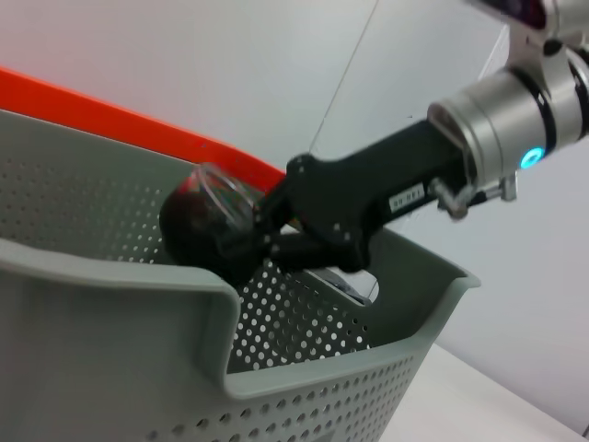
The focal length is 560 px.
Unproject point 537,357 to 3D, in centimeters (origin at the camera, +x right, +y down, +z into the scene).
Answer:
(37.8, 20.2, 85.9)

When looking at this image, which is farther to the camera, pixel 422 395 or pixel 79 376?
pixel 422 395

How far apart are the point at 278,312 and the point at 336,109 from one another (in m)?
0.30

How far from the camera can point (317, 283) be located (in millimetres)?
451

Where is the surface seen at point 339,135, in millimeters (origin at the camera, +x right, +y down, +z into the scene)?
(62, -110, 693)

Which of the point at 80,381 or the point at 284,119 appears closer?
the point at 80,381

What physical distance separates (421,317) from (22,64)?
31.7 centimetres

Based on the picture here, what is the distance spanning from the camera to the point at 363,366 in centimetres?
23.5

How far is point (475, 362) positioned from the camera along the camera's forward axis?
90.5cm

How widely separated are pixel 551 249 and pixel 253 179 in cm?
56.7

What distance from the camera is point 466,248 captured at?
3.009 ft

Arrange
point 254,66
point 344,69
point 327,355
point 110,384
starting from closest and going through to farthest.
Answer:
point 110,384 < point 327,355 < point 254,66 < point 344,69

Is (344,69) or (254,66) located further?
(344,69)

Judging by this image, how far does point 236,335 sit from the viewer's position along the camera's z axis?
1.576ft

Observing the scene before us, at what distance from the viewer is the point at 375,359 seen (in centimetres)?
25.1

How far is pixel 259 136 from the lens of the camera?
0.58m

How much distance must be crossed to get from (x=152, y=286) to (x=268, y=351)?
355 millimetres

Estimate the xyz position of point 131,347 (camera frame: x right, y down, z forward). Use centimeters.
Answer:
(-3.8, 3.0, 13.6)

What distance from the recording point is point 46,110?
358 mm

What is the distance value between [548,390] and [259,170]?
63.0cm

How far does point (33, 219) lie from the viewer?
1.254 feet

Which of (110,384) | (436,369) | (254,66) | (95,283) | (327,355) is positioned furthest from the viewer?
(436,369)

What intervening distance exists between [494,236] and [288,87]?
481 mm
